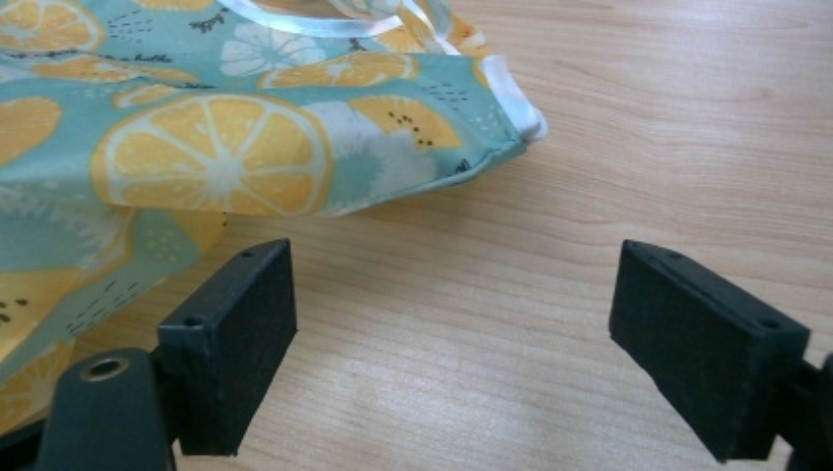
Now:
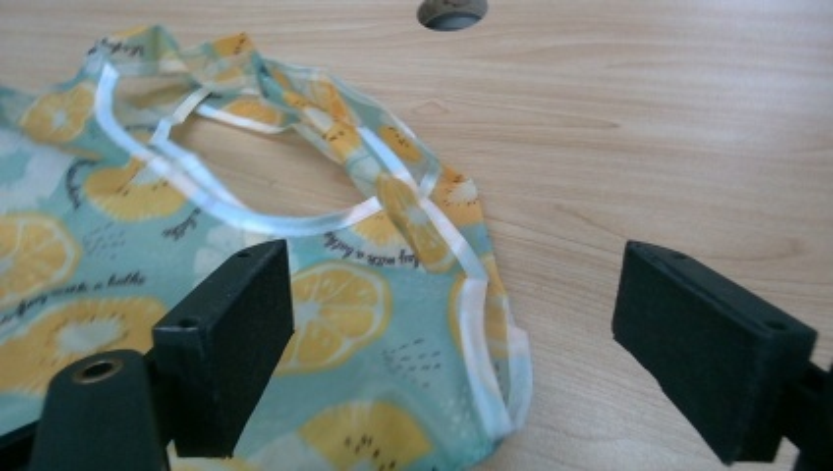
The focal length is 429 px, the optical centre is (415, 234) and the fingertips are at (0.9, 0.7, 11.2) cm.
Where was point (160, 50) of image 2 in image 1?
out of view
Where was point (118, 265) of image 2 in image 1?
[145, 48]
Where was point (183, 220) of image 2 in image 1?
[212, 17]
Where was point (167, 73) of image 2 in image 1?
out of view
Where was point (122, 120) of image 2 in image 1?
out of view
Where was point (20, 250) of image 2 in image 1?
[43, 26]
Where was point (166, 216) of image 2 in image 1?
[193, 11]
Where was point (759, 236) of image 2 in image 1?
[735, 86]
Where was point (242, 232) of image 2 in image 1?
[270, 29]
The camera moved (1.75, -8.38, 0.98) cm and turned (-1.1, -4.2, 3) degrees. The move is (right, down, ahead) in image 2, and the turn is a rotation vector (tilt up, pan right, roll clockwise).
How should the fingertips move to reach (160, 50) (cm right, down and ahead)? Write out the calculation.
Same point in image 1: out of view, so can't triangulate
Depth ~ 24.9 cm
Right of the camera ~ -15.0 cm
Down from the camera ~ -10.9 cm
From the fingertips = (right, down, depth) - fingertips = (-15.0, -10.9, 24.9) - (0.9, 0.7, 11.2) = (-15.9, -11.6, 13.7) cm
Would the fingertips close on that exact spot? no
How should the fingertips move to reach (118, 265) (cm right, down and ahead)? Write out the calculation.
Same point in image 1: (145, 48)
Lens distortion: small
Without the rotation = (145, 48) rotated by (1.1, 4.2, -3) degrees = (176, 59)
Shift in y = 59 - 265 = -206 px
Pixels from centre = 59 - 234 = -175 px
Depth = (focal length * move down - pixels from centre * move ahead) / shift = (429 * (-8.38) - (-175) * 0.98) / (-206) = (-3595.02 - (-171.5)) / (-206) = -3423.52 / (-206) = 16.6 cm
Right of the camera = (x - centre x) * depth / focal length = (118 - 415) * 16.6 / 429 = -11.5 cm
Down from the camera = (y - centre y) * depth / focal length = (265 - 234) * 16.6 / 429 = 1.2 cm
From the fingertips = (right, down, depth) - fingertips = (-11.5, 1.2, 16.6) - (0.9, 0.7, 11.2) = (-12.4, 0.5, 5.4) cm
Would the fingertips close on that exact spot? no
